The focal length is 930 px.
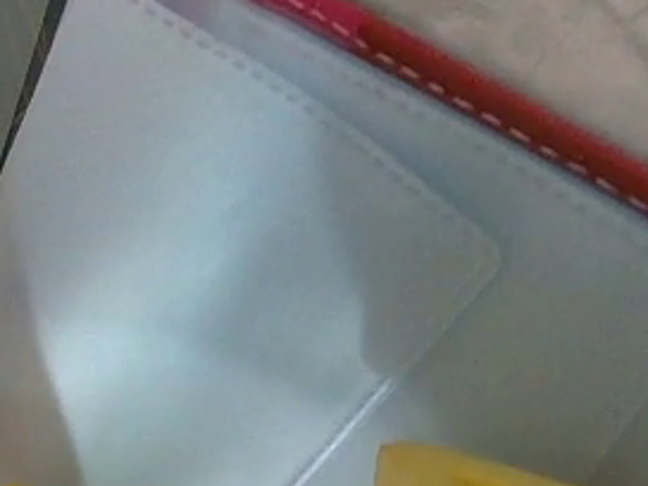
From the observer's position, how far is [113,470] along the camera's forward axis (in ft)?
0.416

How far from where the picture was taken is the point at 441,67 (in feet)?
0.314

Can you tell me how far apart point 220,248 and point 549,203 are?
3.6cm

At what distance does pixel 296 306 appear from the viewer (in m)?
0.107

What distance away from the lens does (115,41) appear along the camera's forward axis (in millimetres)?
104

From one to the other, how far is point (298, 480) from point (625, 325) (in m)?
0.043

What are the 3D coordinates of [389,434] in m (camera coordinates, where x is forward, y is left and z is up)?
(0.109, -0.007, -0.021)

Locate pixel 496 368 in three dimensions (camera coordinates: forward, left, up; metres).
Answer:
(0.101, -0.017, -0.012)

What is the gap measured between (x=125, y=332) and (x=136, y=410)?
0.037 ft

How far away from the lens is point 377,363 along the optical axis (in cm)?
10.5

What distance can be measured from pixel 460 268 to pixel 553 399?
0.051 feet

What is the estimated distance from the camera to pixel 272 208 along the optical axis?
0.103 m

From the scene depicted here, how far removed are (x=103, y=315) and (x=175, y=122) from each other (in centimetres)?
2.9

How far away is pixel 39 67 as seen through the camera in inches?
4.44

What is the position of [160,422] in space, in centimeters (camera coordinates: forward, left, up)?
(12.1, 2.1, -2.3)

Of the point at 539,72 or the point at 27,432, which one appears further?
the point at 27,432

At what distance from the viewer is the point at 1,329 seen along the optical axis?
0.128 metres

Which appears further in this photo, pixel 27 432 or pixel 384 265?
pixel 27 432

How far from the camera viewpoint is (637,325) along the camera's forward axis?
0.307 feet
